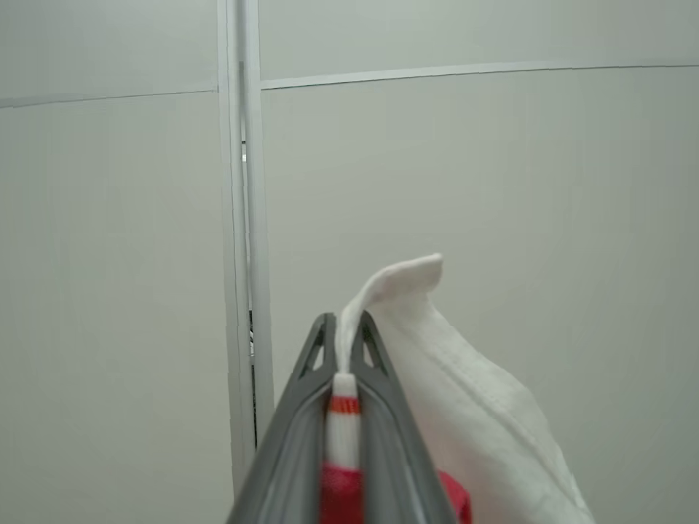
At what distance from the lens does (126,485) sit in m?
0.539

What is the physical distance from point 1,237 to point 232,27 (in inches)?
20.19

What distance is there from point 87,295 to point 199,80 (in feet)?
1.297

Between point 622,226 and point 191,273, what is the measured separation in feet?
2.193

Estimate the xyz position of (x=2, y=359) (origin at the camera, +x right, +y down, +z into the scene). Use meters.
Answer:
(-0.573, 0.159, 0.550)

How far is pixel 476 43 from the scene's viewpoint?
0.574 metres

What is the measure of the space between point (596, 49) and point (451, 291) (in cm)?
42.2

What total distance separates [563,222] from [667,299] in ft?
0.622

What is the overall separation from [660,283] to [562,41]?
392 mm

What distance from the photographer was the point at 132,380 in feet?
1.817

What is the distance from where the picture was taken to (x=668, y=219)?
538mm

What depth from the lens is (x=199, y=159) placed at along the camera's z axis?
59.1 cm

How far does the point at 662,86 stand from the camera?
548 mm

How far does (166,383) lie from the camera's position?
1.821 ft

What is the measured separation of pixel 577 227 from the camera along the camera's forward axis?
553 millimetres

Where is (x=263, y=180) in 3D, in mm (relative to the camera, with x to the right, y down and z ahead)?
(-137, -131, 583)

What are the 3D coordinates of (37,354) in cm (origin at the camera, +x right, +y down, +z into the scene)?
(-51.1, 15.1, 55.2)

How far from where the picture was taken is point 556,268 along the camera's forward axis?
549mm
